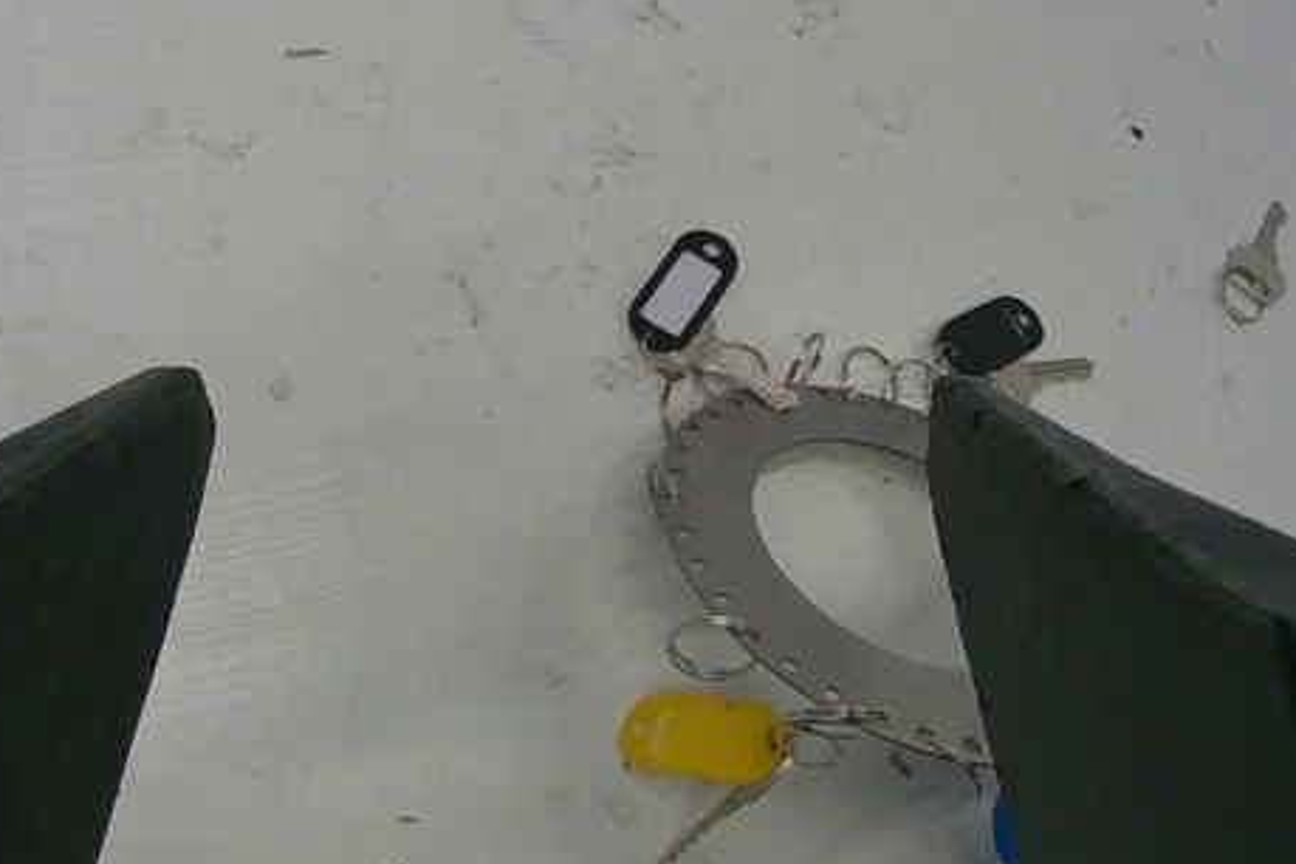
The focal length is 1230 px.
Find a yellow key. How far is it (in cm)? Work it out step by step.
Position in the image: (698, 735)
Edges: (624, 722), (786, 751)
Apparent size = √((786 - 624)² + (751 - 722)²) = 165 px
Physical size ≈ 4.3 cm
Depth = focal length · physical size / apparent size = 1230 · 4.3 / 165 = 32.1 cm
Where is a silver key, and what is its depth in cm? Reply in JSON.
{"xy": [1249, 278], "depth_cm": 47.5}
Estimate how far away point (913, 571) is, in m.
0.38
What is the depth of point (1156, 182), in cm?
48.1
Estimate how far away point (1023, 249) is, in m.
0.45
